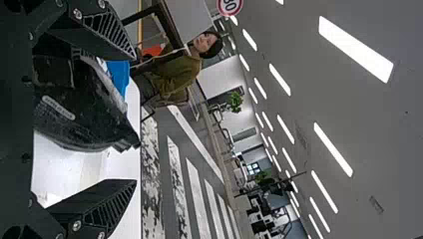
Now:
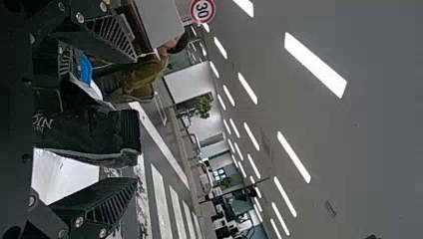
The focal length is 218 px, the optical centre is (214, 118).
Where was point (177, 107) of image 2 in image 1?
[208, 102]
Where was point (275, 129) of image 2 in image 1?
[311, 121]
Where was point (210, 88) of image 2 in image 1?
[240, 82]
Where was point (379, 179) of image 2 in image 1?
out of view
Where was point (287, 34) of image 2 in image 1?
[322, 18]
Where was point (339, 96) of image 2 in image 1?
[385, 80]
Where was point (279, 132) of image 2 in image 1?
[316, 124]
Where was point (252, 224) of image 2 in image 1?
[289, 219]
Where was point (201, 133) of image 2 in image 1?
[233, 128]
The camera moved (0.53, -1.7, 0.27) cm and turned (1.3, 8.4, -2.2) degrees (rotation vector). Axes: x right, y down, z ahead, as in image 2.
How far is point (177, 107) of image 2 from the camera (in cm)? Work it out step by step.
Match in image 1: (208, 102)
Lens distortion: small
Corrected for the turn = (208, 102) rotated by (-1.3, -8.4, 2.2) degrees = (176, 106)
Shift in x = 176 - 177 = -1 px, too small to triangulate
Depth ≈ 804.1 cm
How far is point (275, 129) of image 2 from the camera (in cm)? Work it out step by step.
Match in image 1: (311, 121)
Lens distortion: small
Corrected for the turn = (311, 121) rotated by (-1.3, -8.4, 2.2) degrees = (275, 129)
Shift in x = 275 - 275 = 0 px, too small to triangulate
Depth ≈ 506.0 cm
